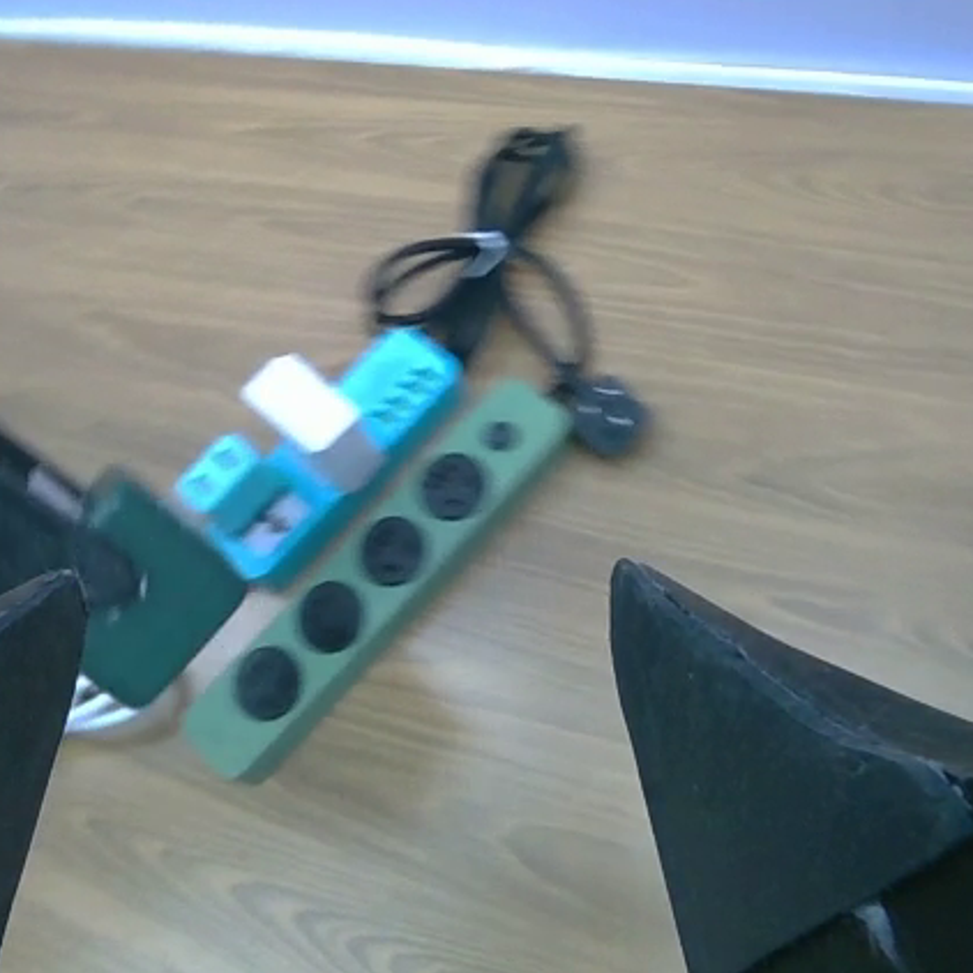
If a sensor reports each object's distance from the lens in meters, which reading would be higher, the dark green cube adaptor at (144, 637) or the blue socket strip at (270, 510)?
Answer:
The blue socket strip.
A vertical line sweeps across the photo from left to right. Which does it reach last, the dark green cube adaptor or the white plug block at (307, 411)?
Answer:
The white plug block.
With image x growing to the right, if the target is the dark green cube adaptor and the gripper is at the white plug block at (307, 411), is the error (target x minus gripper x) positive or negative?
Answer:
Negative.
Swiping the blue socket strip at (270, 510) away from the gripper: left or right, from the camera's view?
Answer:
Left.
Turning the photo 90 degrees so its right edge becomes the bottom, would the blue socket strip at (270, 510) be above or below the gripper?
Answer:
Above.
